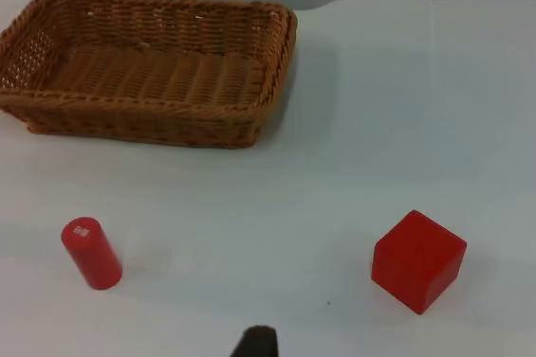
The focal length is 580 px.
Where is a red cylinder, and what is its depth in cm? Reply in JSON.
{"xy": [91, 252], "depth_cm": 43.3}
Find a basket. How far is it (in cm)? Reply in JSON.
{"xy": [147, 66], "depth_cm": 66.2}
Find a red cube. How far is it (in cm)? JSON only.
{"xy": [417, 261], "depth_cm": 41.6}
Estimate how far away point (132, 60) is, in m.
0.671
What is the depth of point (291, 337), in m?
0.436
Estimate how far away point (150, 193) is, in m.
0.537
